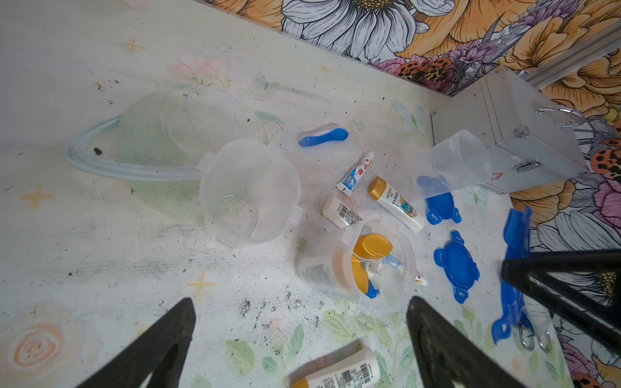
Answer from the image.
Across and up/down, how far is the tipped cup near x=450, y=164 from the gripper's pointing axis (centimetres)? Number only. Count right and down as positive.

+22, +3

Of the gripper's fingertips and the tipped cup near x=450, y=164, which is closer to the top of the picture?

the tipped cup near x=450, y=164

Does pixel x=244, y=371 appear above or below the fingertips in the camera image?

below

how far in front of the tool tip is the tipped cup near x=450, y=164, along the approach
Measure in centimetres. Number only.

24

